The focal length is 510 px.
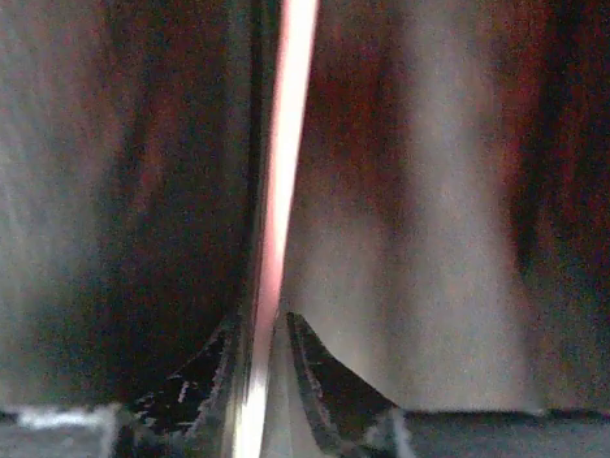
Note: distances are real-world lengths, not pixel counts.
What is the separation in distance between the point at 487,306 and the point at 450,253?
26 mm

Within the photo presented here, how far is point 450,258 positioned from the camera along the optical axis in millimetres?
209

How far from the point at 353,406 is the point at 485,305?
0.471ft

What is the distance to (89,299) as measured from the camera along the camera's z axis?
168 mm

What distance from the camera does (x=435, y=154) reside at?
0.20 metres

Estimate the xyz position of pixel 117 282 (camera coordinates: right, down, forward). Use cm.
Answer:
(-6.4, 1.8, 16.9)

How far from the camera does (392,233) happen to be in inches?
7.95

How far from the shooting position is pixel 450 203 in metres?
0.21

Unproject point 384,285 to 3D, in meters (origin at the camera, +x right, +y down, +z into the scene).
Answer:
(0.031, 0.023, 0.202)

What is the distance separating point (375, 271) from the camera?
200 mm

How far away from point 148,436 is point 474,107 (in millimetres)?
192

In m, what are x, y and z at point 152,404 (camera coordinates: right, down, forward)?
(-0.025, 0.029, 0.081)

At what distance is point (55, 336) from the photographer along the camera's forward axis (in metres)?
0.17

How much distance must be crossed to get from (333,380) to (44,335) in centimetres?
12.0

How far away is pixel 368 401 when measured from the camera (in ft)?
0.28

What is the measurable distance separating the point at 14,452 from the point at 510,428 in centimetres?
3.2

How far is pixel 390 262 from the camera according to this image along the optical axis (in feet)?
0.67
